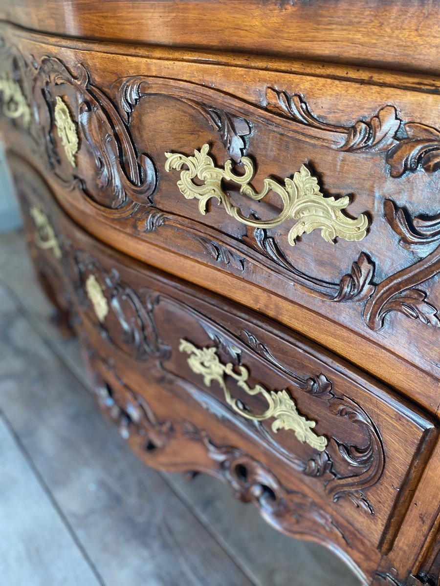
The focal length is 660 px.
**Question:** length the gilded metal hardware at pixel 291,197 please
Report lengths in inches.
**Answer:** approximately 6.7 inches

